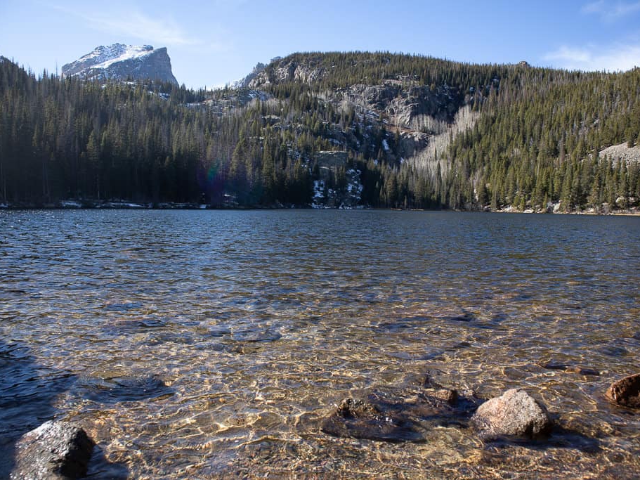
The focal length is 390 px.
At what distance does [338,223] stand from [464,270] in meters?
49.4

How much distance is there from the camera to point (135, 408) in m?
7.23

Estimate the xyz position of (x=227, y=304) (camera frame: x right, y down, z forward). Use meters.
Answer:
(-3.45, 2.41, 14.68)

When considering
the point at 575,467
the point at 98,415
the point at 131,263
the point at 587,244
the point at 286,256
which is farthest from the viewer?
the point at 587,244

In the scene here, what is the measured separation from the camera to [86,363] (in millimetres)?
9160

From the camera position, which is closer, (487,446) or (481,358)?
(487,446)

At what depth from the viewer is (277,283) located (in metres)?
18.6

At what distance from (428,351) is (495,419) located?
11.9 ft

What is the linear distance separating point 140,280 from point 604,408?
1789cm

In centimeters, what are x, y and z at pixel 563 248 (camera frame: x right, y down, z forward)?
(2199, 78, 3532)

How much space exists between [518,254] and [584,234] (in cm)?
2748

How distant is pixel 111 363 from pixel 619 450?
395 inches

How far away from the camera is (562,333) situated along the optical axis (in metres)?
11.8

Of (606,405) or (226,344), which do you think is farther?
(226,344)

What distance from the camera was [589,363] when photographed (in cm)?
957

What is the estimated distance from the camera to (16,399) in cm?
744

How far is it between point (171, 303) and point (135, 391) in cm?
697

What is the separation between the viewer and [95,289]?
16.6 metres

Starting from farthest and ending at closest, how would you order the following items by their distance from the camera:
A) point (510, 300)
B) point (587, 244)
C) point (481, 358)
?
1. point (587, 244)
2. point (510, 300)
3. point (481, 358)

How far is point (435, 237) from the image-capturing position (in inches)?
1791

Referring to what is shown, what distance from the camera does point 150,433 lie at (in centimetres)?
646

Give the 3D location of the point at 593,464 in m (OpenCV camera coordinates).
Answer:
(4.04, 3.32, 5.77)

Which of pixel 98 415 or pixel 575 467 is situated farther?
pixel 98 415
